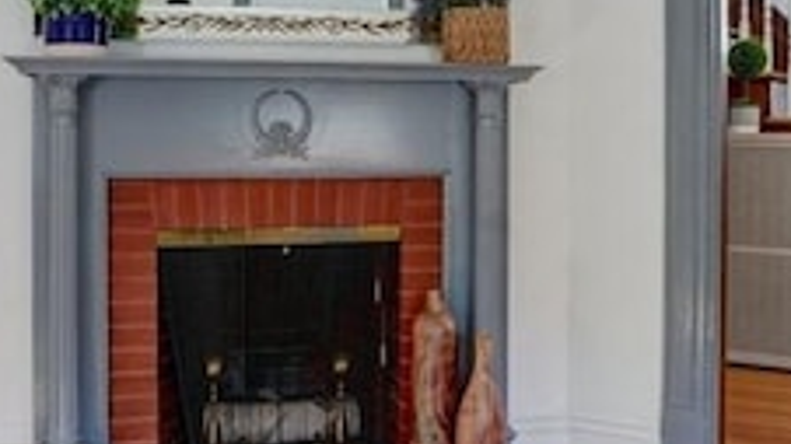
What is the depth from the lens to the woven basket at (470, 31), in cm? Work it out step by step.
Edge pixels: (439, 34), (509, 34)
Physical size across the line of sight: about 19.2 cm
Size in pixels = 509 - 439 = 70 px
Focal length: about 1140 px
Depth = focal length * physical size / size in pixels = 1140 * 19.2 / 70 = 312.7 cm
